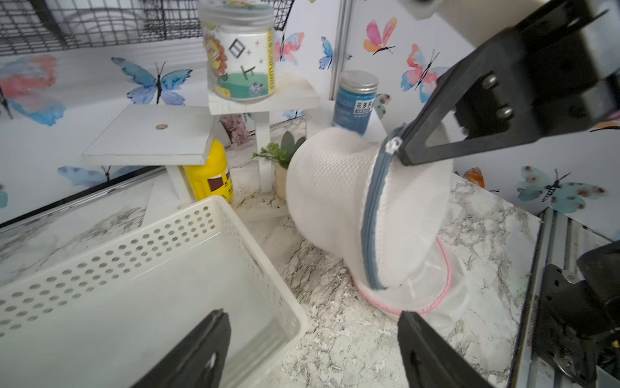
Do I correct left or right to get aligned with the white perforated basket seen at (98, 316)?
Confirmed: left.
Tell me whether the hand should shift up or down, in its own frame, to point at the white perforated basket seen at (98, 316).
Go down.
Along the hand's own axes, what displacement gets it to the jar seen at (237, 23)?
The gripper should go 77 mm left, 137 mm up and 213 mm forward.
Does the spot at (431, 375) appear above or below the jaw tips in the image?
The spot at (431, 375) appears below the jaw tips in the image.
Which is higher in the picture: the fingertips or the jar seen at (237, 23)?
The jar seen at (237, 23) is higher in the picture.
